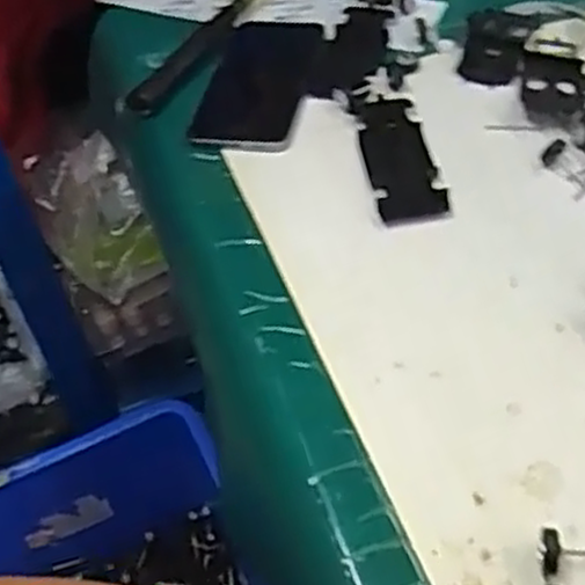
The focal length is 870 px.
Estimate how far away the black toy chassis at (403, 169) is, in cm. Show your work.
Opposite edges: (383, 100), (418, 221)
Actual size ≈ 8.7 cm
Apparent size = √((418 - 383)² + (221 - 100)²) = 126 px
Distance from the camera = focal length · actual size / apparent size = 870 · 8.7 / 126 = 60.1 cm
